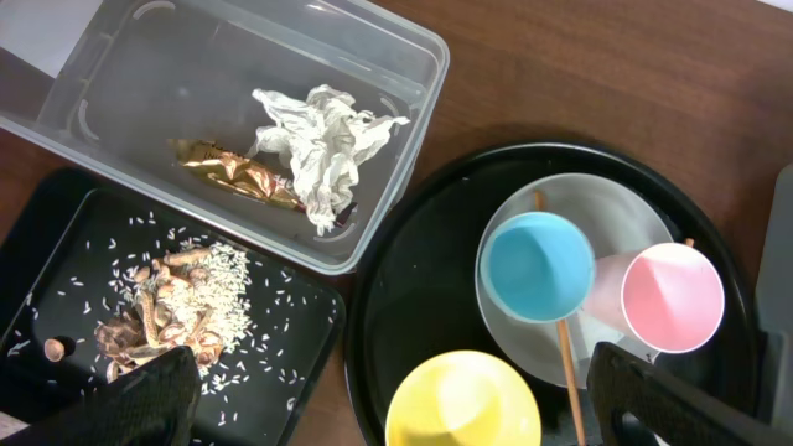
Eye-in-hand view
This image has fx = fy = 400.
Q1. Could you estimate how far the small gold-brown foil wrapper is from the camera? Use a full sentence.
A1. The z-distance from the camera to the small gold-brown foil wrapper is 33.9 cm.

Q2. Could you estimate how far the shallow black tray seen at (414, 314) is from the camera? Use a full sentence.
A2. The z-distance from the camera to the shallow black tray seen at (414, 314) is 36.1 cm.

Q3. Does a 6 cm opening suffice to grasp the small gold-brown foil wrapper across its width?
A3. yep

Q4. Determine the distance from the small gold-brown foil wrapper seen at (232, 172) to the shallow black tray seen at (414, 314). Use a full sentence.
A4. As the crow flies, the small gold-brown foil wrapper seen at (232, 172) to the shallow black tray seen at (414, 314) is 19.9 cm.

